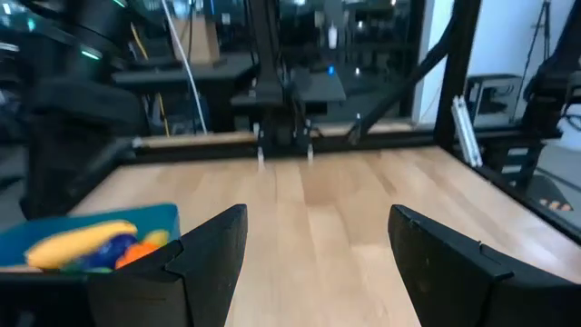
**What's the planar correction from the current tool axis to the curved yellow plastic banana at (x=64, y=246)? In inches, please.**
9.9in to the left; 5.1in down

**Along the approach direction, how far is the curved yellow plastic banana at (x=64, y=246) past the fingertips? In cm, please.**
Approx. 16.2cm

